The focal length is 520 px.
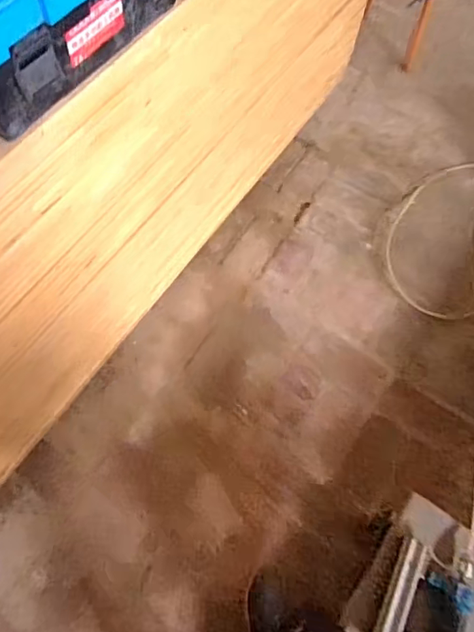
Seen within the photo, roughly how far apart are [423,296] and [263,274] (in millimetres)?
499

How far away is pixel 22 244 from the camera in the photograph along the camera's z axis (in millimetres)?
826

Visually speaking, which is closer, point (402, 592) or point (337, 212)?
point (402, 592)

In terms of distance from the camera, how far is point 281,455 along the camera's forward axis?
157.5 centimetres

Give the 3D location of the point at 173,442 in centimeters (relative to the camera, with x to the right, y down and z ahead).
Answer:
(-19.3, 36.2, 158.2)

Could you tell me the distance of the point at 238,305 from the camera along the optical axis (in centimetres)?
172.9

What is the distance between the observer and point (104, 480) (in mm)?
1499

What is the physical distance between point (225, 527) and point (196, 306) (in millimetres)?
645

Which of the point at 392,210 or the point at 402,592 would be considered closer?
the point at 402,592

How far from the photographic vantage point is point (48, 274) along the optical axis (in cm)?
96.6

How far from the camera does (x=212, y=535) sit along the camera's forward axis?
1.47 metres

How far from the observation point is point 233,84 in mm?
1207

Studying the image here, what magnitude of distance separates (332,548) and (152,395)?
0.62m

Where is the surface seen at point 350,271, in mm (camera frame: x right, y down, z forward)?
(375, -158, 1818)

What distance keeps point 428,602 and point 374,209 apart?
1287mm

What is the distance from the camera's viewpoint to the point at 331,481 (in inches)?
60.97

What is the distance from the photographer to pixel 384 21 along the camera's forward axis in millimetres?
2120

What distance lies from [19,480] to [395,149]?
1.69m

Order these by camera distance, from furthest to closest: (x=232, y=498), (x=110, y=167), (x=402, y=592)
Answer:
(x=232, y=498)
(x=402, y=592)
(x=110, y=167)

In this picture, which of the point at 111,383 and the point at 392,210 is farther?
the point at 392,210

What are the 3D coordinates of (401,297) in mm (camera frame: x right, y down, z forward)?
(522, -72, 1783)

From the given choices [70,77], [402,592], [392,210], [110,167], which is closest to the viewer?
[70,77]

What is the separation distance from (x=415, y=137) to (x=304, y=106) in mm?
477
